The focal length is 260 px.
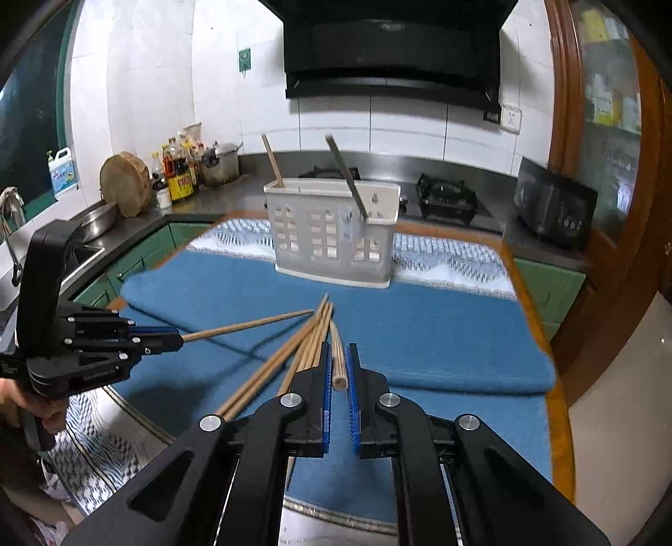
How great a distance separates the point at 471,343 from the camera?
0.941 ft

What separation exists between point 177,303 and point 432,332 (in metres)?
0.375

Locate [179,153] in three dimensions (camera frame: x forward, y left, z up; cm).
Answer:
(87.0, 67.6, 57.6)

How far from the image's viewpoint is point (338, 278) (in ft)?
1.308

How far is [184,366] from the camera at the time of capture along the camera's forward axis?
27.8 centimetres

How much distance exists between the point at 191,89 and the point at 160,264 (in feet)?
4.000

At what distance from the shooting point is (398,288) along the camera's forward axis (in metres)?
0.385

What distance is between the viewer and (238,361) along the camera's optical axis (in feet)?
0.945

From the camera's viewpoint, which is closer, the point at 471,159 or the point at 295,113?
the point at 471,159

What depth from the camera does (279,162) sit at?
112.6cm

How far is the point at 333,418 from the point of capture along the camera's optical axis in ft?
0.765

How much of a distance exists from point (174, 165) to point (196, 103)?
0.540 m

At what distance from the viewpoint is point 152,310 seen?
1.113 feet

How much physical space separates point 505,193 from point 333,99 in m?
0.864

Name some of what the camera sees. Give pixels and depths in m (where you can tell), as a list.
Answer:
- black range hood (391, 46)
- grey countertop (462, 168): 0.928 m
- black gas hob (450, 198): 0.777 m

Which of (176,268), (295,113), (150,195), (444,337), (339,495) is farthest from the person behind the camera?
(295,113)

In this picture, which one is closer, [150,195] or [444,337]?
[444,337]

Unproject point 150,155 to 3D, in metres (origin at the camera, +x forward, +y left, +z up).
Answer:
(0.888, 0.888, 0.630)
